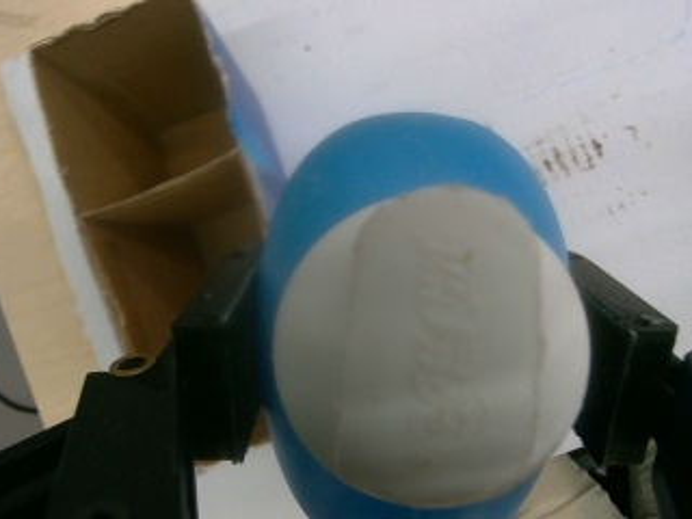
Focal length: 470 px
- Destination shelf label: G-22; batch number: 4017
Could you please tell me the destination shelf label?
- The destination shelf label is G-22.
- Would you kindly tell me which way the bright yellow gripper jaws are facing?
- The gripper jaws are actually black rather than bright yellow, and they face each other from the left and right.
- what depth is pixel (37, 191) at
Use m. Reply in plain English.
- The depth at pixel (37, 191) is 0.442 meters.
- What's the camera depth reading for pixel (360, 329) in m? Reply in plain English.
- Pixel (360, 329) lies at roughly 0.065 meters from the camera.
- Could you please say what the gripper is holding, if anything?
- The gripper is holding a rounded blue object with a white top, which looks like a capped bottle.
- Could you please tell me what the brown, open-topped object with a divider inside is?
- It is a cardboard box with two visible compartments.
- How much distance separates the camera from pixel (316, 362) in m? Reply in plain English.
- Seen from the camera, pixel (316, 362) lies at a depth of 0.067 meters.
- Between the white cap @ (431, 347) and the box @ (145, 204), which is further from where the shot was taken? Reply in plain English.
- When the box @ (145, 204) and the white cap @ (431, 347) are compared by camera distance, the farther is the box.
